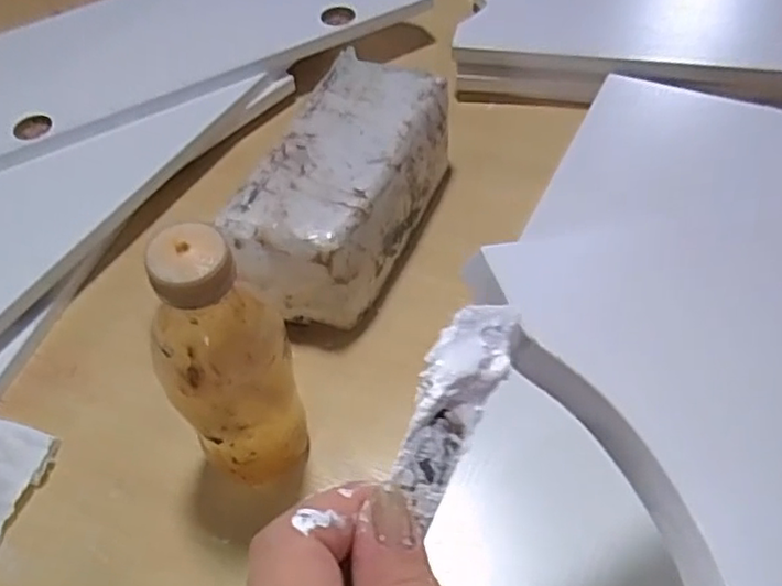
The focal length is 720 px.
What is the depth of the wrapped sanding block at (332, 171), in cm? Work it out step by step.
Edge pixels: (437, 75), (270, 301)
True size ≈ 22.3 cm
Size in the image = √((437 − 270)² + (301 − 75)²) = 281 px
Depth = focal length × true size ÷ size in the image = 720 × 22.3 ÷ 281 = 57.1 cm
